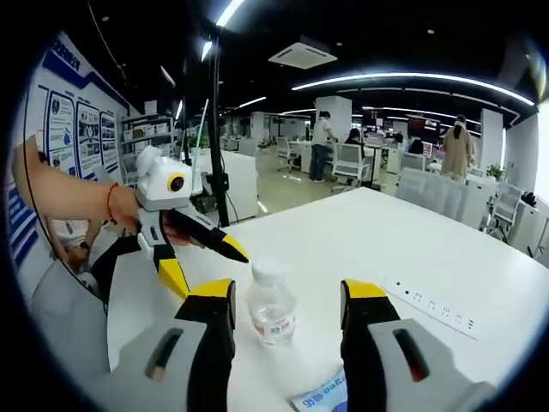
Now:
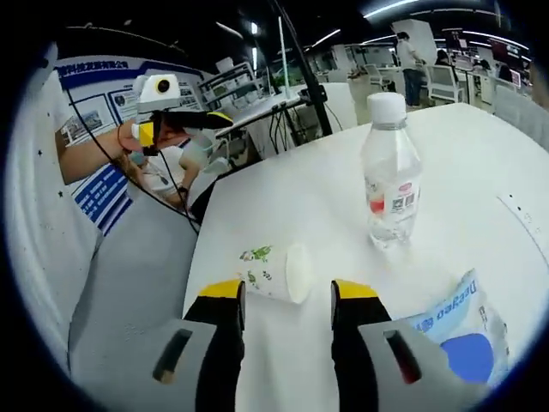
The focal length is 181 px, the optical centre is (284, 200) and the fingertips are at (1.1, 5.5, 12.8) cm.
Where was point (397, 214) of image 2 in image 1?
[275, 334]
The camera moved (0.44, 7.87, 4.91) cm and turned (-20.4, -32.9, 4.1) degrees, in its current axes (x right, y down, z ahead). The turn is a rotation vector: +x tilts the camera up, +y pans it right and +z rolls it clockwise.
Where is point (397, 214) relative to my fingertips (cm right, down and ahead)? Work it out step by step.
Same point in image 1: (275, 334)
Lens distortion: too large to triangulate
Estimated depth ≈ 14.4 cm
Right of the camera ≈ 10.5 cm
Down from the camera ≈ 1.3 cm
From the fingertips = (right, down, depth) − fingertips = (10.5, 1.3, 14.4) − (1.1, 5.5, 12.8) = (9.4, -4.2, 1.6) cm
Between the fingers? no
